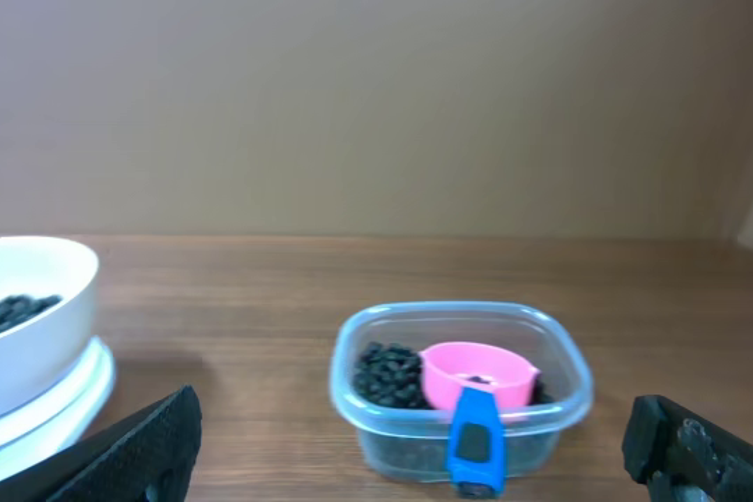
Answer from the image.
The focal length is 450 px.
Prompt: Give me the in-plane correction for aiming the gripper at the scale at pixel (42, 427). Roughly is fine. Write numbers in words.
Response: Left: twenty-four centimetres and down: fifteen centimetres

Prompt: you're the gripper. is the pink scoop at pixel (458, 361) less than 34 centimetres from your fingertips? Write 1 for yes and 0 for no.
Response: 1

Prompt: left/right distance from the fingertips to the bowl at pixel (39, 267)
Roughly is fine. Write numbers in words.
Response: Left: thirty centimetres

